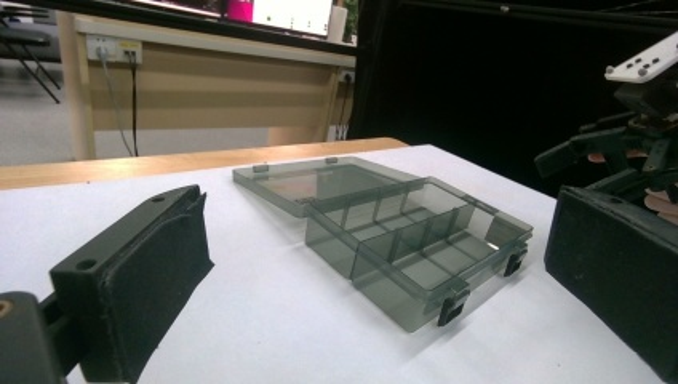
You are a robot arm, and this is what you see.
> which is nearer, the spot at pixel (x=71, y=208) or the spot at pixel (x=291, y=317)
the spot at pixel (x=291, y=317)
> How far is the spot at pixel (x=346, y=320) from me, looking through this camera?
about 24.6 cm
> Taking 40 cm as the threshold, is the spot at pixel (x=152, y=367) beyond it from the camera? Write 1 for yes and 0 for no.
0
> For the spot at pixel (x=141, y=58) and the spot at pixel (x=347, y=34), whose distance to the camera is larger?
the spot at pixel (x=347, y=34)
